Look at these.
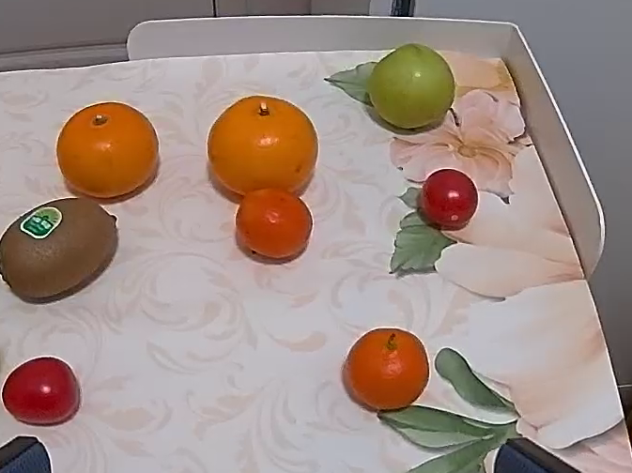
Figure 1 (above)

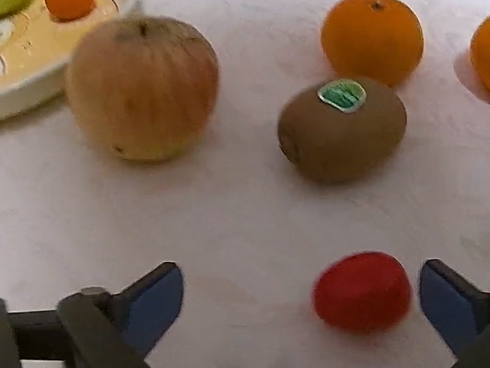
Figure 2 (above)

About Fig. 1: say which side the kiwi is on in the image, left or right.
left
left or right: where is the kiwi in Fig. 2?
right
